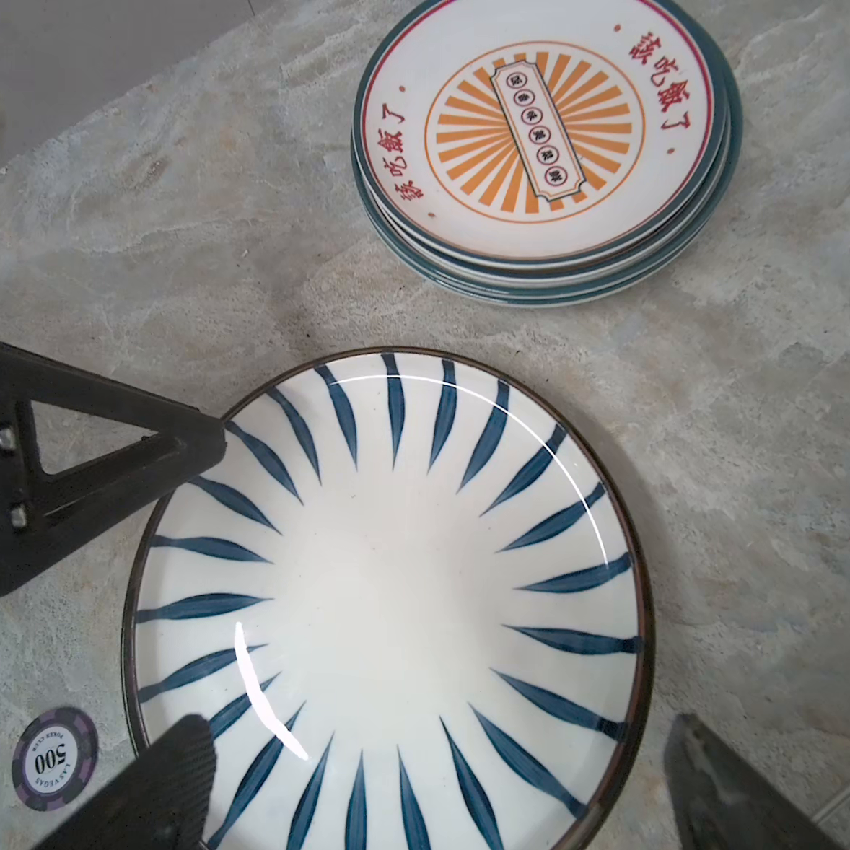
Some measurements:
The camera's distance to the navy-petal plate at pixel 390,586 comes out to 22 cm.
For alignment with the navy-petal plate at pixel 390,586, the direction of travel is left.
